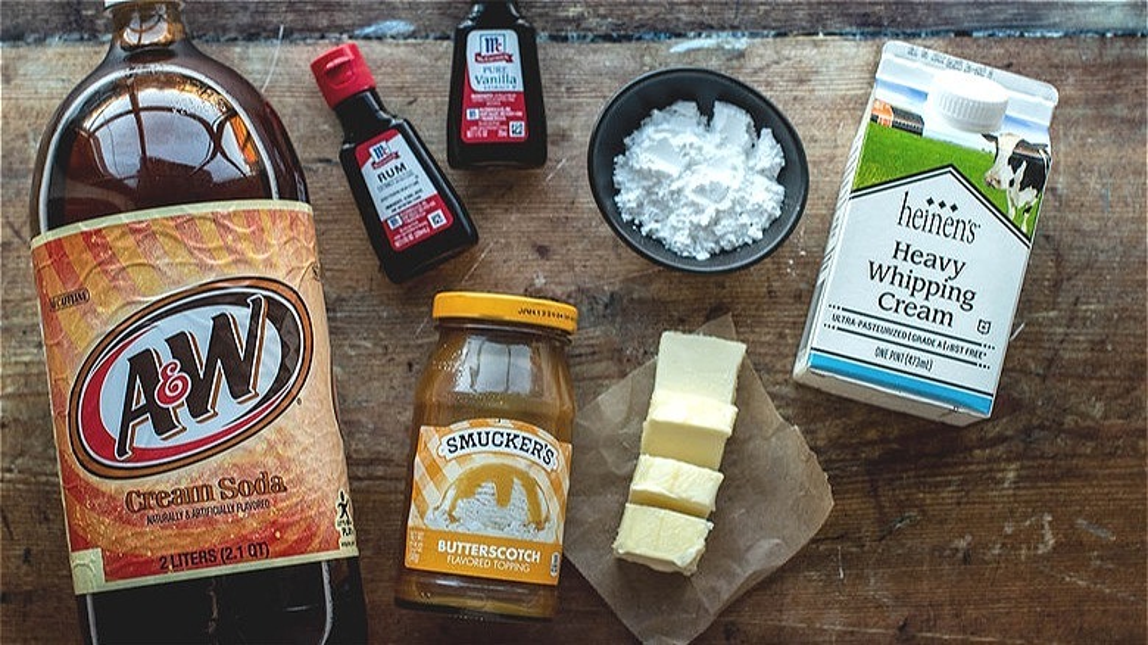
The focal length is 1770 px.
**Question:** The glass jar at pixel (490, 460) closer than 100 centimetres to the lens? True or false?
**Answer:** true

**Question:** Estimate the distance that separates the sliced butter pat at pixel (674, 486) and the rum extract bottle at pixel (390, 173). Measure in centimeters. Number only.
**Answer:** 17.7

**Question:** Find the depth of the black ceramic bowl. Measure in centimeters. Number only.
**Answer:** 74.7

**Question:** The surface at (1097, 106) is how far from the camera? Measure in centimeters. Number only.
**Answer:** 77.5

**Question:** Could you estimate how far the sliced butter pat at pixel (674, 486) is from the camera? Measure in centimeters. Number only.
**Answer:** 71.9

